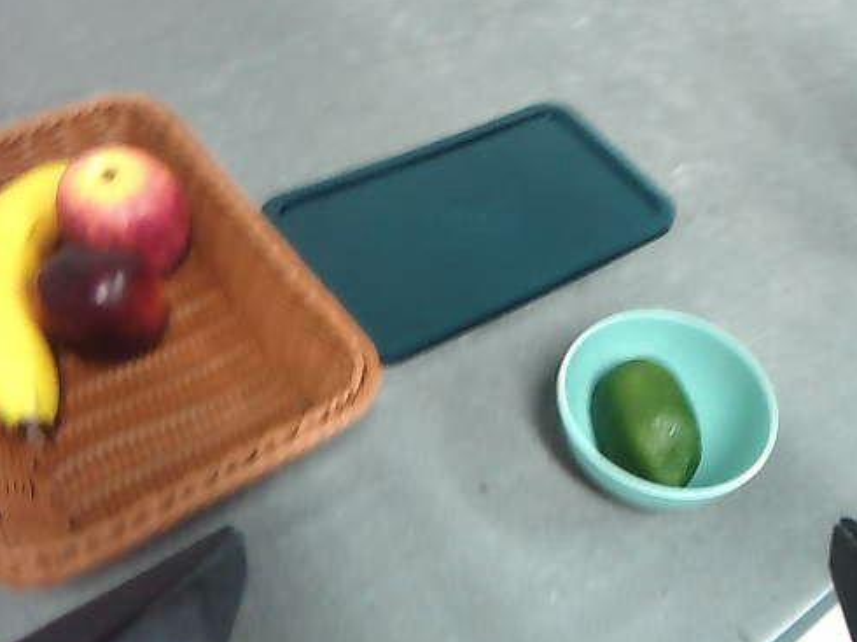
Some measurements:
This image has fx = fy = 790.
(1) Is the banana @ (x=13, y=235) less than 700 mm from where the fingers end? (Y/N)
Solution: Y
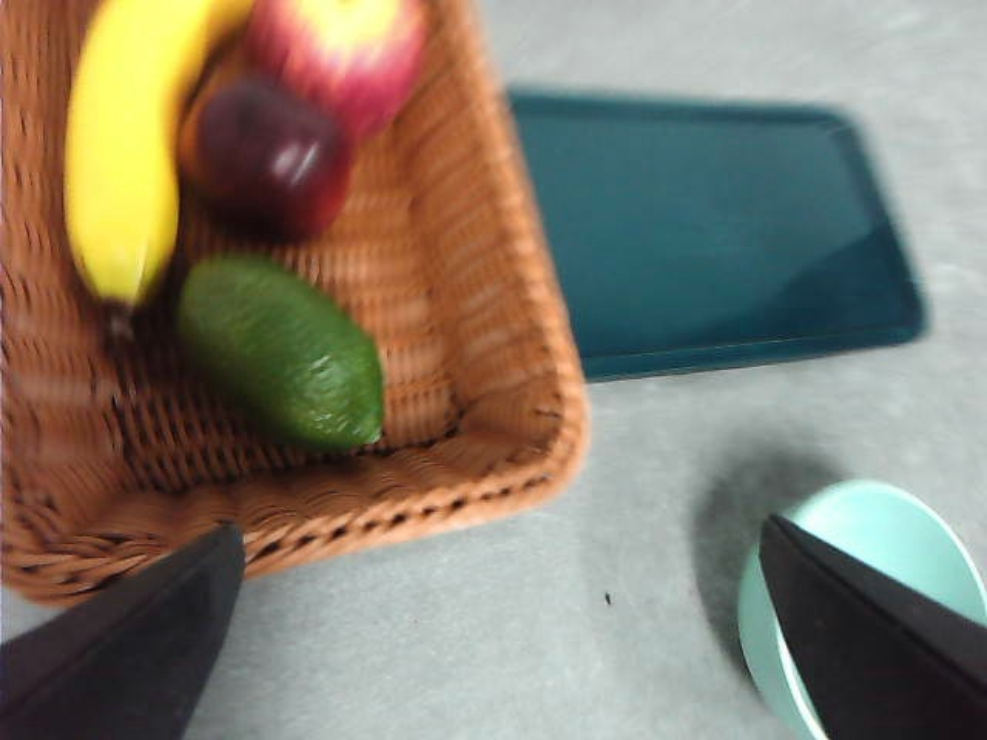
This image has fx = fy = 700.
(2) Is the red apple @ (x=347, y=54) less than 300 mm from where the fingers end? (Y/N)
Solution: Y
